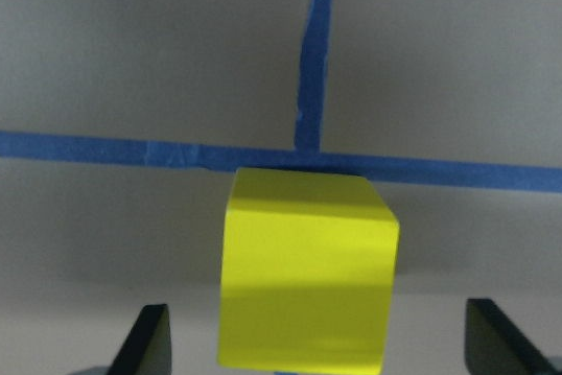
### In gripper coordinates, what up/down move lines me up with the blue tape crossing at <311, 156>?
0.048 m up

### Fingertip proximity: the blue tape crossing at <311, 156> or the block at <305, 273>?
block

